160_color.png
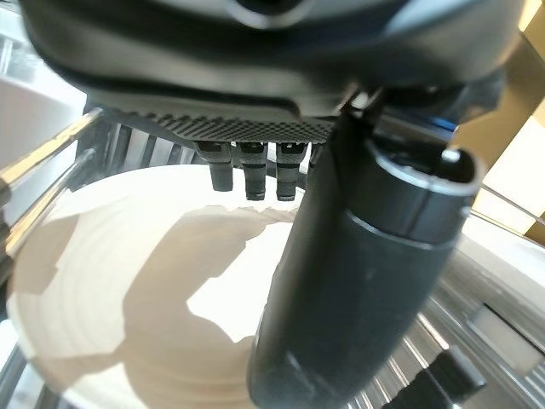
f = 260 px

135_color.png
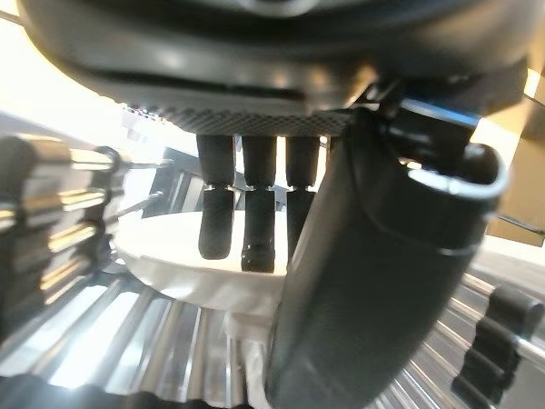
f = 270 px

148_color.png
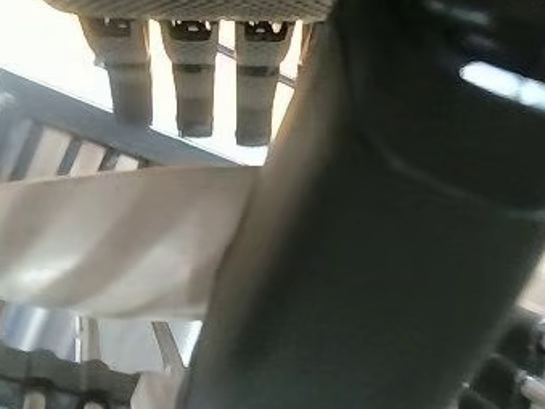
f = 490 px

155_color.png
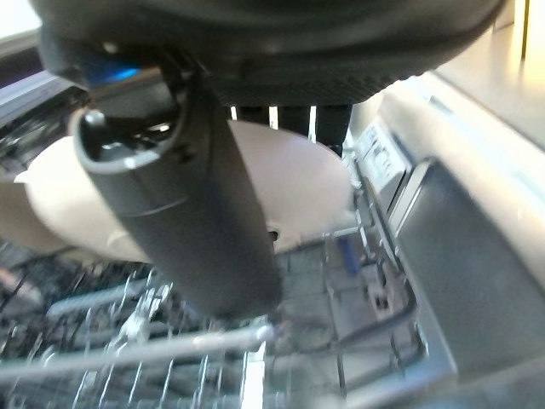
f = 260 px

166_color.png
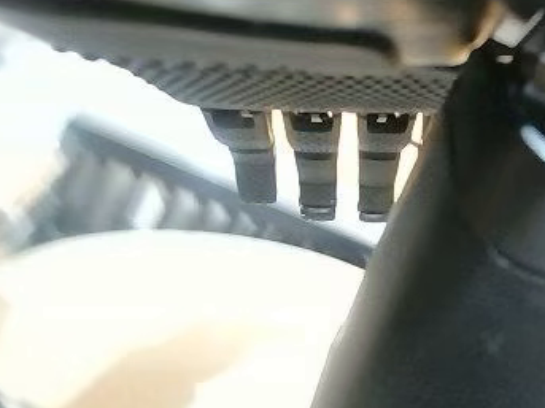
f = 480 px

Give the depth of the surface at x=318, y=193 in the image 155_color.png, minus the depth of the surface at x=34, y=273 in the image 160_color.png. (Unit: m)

-0.024 meters

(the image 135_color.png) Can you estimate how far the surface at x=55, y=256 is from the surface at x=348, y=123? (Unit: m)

0.110 meters

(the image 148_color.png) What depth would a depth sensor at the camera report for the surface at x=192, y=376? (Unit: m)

0.079 meters

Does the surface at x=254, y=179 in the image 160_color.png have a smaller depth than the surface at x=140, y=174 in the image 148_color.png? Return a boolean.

false

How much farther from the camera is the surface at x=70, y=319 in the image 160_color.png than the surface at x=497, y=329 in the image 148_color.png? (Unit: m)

0.060 meters

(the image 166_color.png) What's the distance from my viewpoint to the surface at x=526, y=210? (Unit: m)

0.046 meters

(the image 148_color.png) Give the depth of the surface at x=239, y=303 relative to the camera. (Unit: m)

0.068 meters

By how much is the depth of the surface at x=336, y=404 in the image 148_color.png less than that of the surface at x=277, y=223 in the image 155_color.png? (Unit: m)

0.043 meters

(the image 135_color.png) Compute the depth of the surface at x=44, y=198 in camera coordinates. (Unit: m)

0.093 meters

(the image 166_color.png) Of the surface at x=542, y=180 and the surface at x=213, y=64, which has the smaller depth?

the surface at x=542, y=180

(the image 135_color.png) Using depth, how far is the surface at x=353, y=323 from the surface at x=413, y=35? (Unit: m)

0.060 meters

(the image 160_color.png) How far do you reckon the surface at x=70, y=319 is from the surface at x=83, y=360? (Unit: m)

0.024 meters

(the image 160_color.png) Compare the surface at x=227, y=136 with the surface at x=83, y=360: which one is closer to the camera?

the surface at x=227, y=136

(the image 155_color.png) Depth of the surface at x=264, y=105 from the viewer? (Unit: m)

0.083 meters

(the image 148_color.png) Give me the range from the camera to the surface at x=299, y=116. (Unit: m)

0.061 meters

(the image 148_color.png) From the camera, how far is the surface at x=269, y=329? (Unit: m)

0.066 meters

